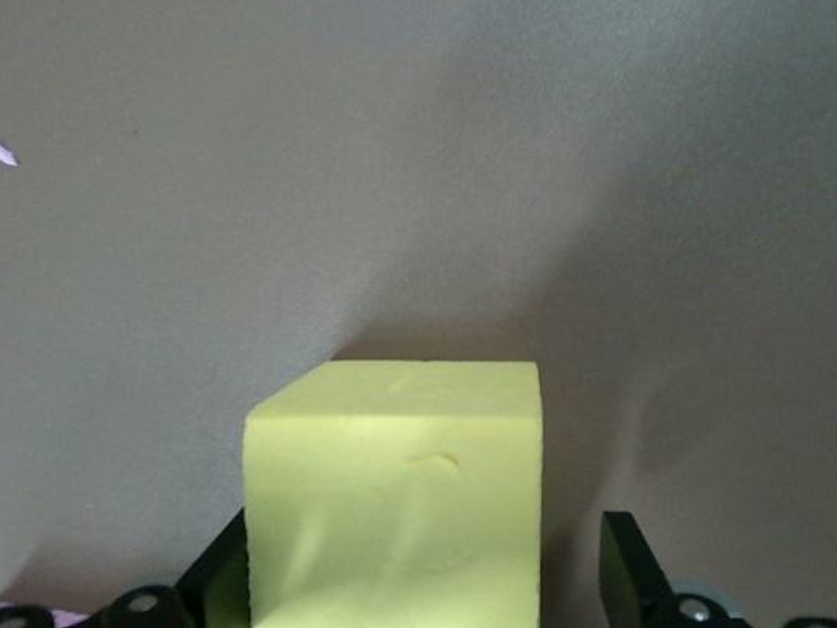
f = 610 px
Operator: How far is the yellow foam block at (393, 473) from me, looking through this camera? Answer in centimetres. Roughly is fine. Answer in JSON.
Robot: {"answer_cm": 12}
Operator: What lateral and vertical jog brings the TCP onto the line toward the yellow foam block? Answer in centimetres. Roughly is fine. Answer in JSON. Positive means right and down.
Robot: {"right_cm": -1, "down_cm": -3}
